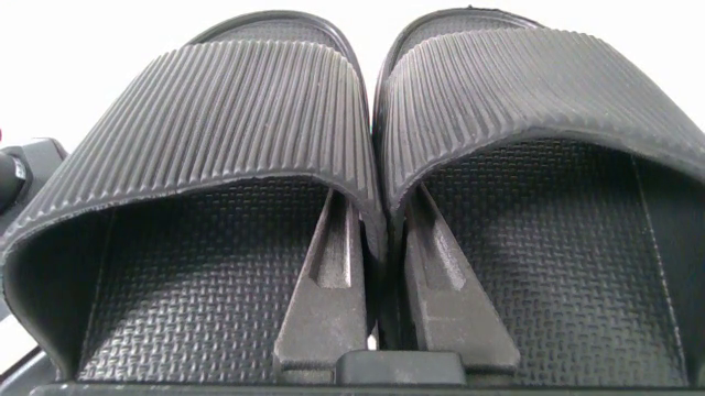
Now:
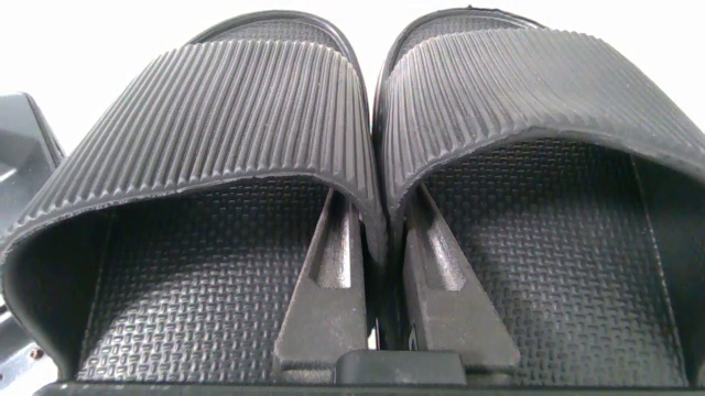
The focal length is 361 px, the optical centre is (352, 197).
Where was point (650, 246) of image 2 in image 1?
moved
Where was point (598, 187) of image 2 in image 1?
moved
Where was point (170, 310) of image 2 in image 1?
moved
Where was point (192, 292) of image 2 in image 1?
moved
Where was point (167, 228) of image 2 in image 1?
on the gripper
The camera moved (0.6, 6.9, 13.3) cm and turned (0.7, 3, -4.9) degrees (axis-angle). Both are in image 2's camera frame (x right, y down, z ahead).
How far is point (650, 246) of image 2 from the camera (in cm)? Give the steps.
Same point in image 1: it moved, so can't triangulate
Estimated depth ≈ 9.8 cm
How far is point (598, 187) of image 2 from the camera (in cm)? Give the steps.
Same point in image 1: it moved, so can't triangulate
Estimated depth ≈ 10.6 cm
